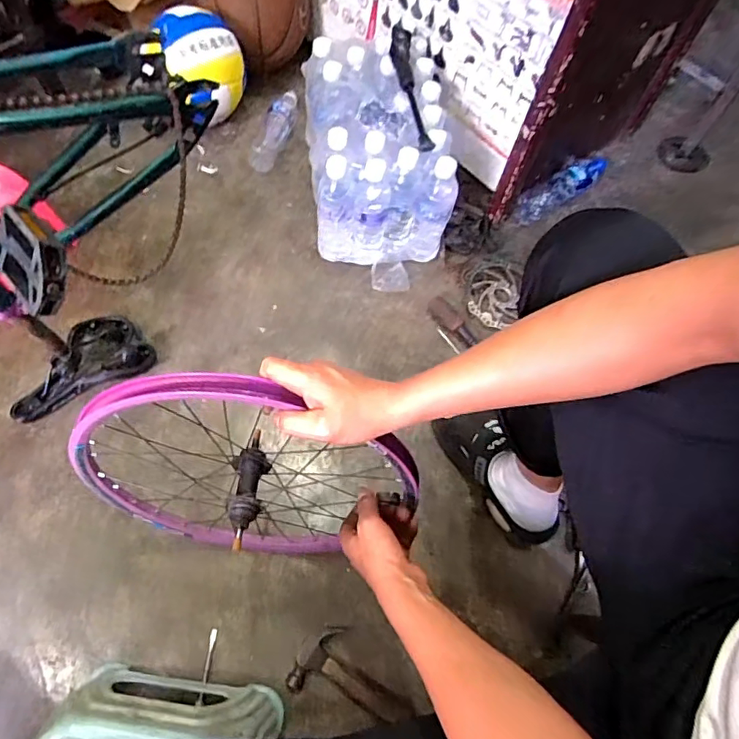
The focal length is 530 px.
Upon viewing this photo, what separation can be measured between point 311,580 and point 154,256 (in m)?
0.72

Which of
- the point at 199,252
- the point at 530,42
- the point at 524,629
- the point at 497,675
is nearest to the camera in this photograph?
the point at 497,675

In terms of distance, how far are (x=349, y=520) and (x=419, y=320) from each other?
1.643 ft

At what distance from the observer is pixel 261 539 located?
2.581 ft

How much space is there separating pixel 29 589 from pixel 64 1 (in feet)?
4.09

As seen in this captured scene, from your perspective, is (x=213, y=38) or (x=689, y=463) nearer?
(x=689, y=463)

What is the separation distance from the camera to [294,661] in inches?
28.06

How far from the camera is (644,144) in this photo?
1297 millimetres

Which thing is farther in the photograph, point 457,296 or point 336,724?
point 457,296

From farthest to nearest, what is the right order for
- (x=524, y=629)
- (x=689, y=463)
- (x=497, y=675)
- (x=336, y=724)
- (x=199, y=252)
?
1. (x=199, y=252)
2. (x=524, y=629)
3. (x=336, y=724)
4. (x=689, y=463)
5. (x=497, y=675)

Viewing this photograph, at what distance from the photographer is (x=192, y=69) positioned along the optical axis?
1053mm

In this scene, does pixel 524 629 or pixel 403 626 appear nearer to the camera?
pixel 403 626

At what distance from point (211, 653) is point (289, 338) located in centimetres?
52.9

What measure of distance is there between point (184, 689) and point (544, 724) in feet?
1.61

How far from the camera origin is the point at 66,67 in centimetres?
62.9

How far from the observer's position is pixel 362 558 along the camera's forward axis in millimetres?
537

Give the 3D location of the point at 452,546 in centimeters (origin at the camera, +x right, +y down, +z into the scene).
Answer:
(12.8, 28.2, 82.5)

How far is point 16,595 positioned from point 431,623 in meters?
0.67

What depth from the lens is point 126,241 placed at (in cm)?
104.9

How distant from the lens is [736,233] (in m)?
1.26

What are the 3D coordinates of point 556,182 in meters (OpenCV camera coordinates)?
(0.375, -0.376, 1.157)

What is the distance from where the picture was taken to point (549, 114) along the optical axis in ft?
2.97

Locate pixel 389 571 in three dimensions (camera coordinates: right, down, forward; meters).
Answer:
(0.019, 0.205, 0.519)
